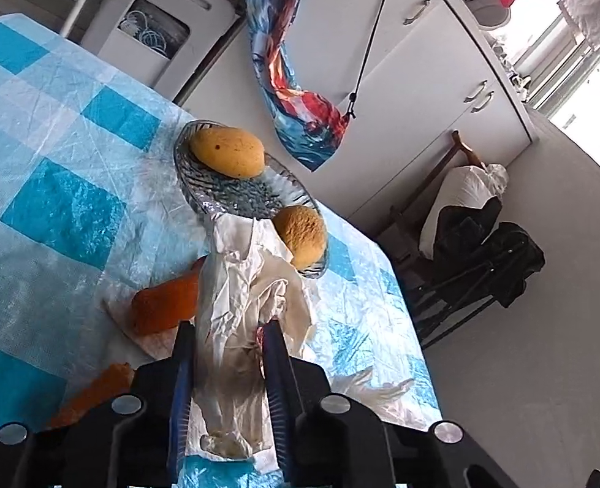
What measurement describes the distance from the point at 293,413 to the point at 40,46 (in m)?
0.296

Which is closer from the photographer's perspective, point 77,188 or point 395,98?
point 77,188

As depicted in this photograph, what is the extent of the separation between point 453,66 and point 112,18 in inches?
43.45

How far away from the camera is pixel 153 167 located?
0.742 feet

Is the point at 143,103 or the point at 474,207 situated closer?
the point at 143,103

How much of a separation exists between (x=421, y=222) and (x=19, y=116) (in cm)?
142.2

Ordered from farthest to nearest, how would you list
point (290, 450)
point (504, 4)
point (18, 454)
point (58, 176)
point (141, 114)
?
1. point (504, 4)
2. point (141, 114)
3. point (58, 176)
4. point (290, 450)
5. point (18, 454)

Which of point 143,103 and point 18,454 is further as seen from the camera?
point 143,103

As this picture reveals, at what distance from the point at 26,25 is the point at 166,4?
0.818 meters

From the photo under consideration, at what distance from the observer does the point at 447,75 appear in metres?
1.156

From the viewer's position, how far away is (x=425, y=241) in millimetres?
1268

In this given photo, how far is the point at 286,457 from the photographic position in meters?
0.073

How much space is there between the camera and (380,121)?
124.3cm

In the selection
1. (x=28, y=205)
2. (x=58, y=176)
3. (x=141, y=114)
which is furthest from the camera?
(x=141, y=114)

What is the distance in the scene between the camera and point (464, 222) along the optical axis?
1114 mm

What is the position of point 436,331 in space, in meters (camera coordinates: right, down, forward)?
(0.502, 0.312, 1.286)

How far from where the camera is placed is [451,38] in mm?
1063

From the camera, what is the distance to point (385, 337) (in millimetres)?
324

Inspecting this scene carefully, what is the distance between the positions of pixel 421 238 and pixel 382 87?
20.47 inches

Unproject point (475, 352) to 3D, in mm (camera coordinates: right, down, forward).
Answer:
(666, 394, 1260)

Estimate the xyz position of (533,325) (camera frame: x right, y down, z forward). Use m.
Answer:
(0.855, 0.287, 1.149)

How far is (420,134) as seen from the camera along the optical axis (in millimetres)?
1304

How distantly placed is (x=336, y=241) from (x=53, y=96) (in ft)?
0.917
